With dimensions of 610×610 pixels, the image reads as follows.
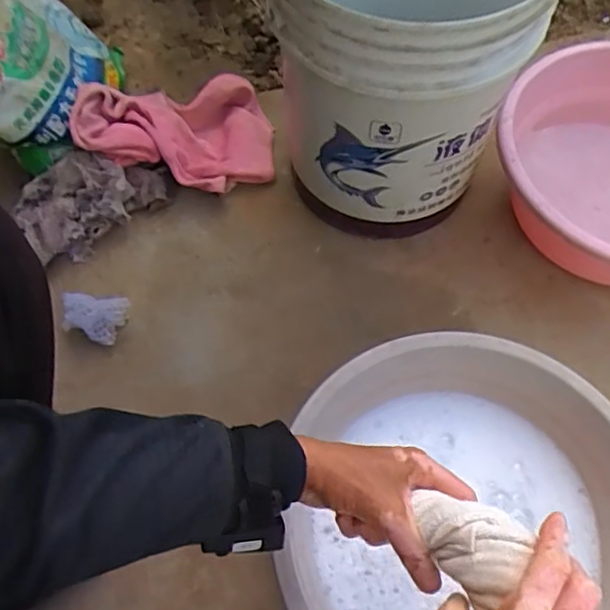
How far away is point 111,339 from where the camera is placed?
82.2 cm

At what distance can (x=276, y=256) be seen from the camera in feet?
2.911

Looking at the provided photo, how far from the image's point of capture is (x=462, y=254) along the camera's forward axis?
2.866 ft

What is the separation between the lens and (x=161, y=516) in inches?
16.97

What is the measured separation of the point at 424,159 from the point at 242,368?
0.345 meters

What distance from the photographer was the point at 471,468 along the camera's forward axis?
688 mm

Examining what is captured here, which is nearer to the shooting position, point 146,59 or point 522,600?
point 522,600

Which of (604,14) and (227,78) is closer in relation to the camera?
(227,78)

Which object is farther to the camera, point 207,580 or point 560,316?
point 560,316

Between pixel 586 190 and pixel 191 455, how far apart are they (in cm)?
71.3

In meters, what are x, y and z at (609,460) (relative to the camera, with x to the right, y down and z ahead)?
(0.313, 0.160, 0.641)

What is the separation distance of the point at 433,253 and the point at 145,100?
48.5cm

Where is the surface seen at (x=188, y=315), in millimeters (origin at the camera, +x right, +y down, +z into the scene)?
(-160, 14, 851)

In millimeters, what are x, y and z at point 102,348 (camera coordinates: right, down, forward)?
(-265, 57, 815)

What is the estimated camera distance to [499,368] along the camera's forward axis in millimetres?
668

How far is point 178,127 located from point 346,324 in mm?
401

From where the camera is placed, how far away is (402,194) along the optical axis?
2.613 feet

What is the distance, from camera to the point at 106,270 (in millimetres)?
877

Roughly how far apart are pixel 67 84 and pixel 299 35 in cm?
44.3

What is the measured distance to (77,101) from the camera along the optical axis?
91.4cm

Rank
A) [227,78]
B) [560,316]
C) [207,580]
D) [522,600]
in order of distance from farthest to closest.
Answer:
[227,78] > [560,316] > [207,580] > [522,600]

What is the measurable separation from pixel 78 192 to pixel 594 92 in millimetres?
752

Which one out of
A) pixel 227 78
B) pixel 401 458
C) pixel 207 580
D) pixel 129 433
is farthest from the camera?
pixel 227 78
